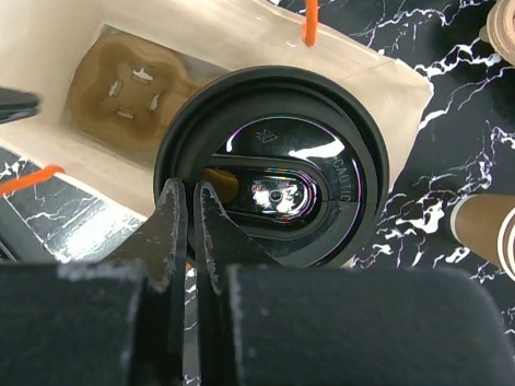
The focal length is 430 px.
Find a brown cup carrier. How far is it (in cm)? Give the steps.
Pixel: (131, 84)
Edges: (96, 137), (160, 46)
Span in pixels = sqrt((160 - 96)^2 + (137 - 46)^2) = 111 px
Physical span ≈ 11.0 cm
Depth = focal length * physical span / span in pixels = 430 * 11.0 / 111 = 42.6 cm
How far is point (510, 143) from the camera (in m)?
0.484
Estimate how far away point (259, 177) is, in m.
0.153
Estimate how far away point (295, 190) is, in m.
0.153
